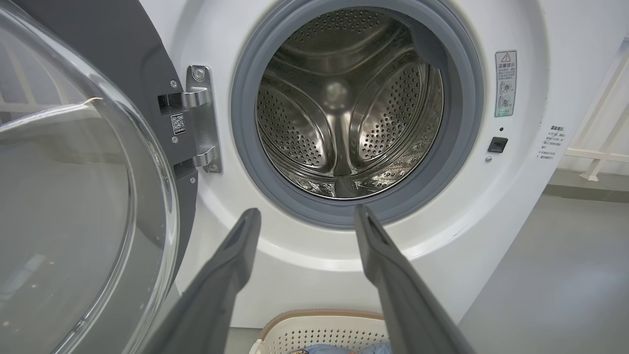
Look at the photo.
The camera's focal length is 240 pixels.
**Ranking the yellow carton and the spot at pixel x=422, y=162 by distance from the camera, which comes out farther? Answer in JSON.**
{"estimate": null}

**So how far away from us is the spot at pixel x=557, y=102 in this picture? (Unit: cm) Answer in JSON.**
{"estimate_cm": 27}

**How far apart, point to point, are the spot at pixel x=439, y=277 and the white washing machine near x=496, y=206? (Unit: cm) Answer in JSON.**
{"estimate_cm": 16}

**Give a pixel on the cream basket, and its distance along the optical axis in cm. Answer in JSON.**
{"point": [325, 331], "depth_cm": 43}

